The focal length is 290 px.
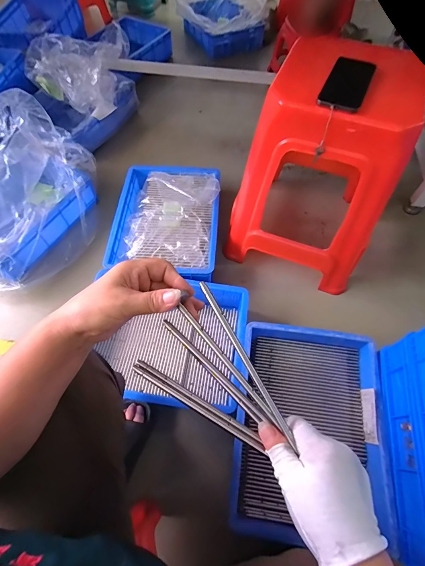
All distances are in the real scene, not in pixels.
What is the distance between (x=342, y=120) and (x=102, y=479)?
66.1cm

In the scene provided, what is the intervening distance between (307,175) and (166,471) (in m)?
1.017

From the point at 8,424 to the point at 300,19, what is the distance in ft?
5.335

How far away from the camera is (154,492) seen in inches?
25.57

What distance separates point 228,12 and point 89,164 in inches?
48.94

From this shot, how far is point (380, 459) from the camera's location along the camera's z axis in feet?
1.888

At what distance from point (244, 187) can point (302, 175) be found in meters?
0.449

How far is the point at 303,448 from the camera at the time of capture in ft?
0.881

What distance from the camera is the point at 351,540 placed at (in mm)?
224

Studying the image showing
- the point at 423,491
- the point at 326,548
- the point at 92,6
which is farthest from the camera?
the point at 92,6

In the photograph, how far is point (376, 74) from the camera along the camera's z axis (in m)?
0.538

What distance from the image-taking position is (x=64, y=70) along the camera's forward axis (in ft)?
3.511

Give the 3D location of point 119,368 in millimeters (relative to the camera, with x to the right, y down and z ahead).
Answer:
(-234, 213, 735)

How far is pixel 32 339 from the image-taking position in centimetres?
28.5

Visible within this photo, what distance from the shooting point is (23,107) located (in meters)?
0.890

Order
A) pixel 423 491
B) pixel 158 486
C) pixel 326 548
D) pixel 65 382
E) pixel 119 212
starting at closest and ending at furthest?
pixel 326 548 < pixel 65 382 < pixel 423 491 < pixel 158 486 < pixel 119 212

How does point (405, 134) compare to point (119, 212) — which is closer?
point (405, 134)

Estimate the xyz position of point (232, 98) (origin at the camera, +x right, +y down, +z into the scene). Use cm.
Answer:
(8.4, -76.8, 122.3)

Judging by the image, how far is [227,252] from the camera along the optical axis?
915 millimetres

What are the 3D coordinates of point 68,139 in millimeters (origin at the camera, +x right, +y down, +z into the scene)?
(-503, -501, 1026)

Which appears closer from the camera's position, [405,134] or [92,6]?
[405,134]

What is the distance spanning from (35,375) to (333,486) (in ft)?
0.939

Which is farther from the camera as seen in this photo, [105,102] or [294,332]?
[105,102]
